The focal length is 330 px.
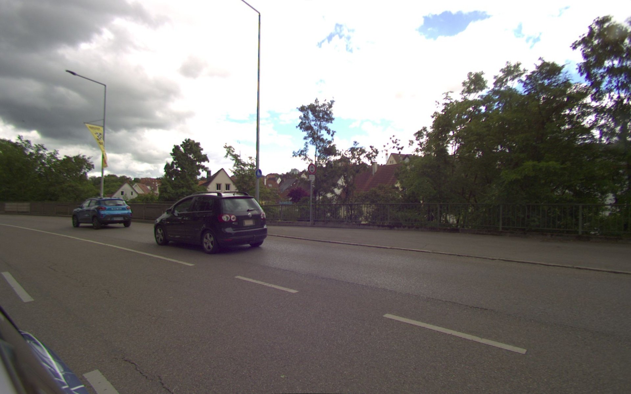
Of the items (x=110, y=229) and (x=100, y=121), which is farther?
(x=100, y=121)

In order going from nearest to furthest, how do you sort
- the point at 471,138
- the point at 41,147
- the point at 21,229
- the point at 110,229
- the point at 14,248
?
the point at 14,248
the point at 471,138
the point at 110,229
the point at 21,229
the point at 41,147

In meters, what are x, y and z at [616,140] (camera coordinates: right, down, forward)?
(10.33, -1.82, 11.06)

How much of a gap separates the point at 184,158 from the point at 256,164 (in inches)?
294

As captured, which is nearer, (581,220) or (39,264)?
(39,264)

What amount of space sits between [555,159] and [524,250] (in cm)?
550

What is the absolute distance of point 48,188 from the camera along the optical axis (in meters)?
37.9

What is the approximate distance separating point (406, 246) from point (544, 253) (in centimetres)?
324

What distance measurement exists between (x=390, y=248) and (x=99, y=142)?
83.4 feet

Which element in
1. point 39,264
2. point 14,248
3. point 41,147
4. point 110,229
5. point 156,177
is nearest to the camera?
point 39,264

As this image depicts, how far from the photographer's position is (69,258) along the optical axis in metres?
8.16

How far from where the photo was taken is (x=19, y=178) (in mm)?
41334

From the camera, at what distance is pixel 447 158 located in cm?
1632

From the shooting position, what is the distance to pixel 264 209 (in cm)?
787

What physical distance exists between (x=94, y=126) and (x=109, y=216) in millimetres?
15318

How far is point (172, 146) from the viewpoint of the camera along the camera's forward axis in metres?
31.2

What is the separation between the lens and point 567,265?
6.42m

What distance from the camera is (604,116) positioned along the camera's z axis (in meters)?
11.2

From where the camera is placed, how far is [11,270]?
690cm

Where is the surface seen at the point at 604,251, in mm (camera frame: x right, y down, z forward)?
(7461, 1367, 8335)

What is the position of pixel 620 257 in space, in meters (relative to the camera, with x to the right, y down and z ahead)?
(6.94, 1.34, 7.34)

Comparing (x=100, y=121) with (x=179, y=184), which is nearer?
(x=100, y=121)

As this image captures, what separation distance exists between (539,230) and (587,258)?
6.68 metres
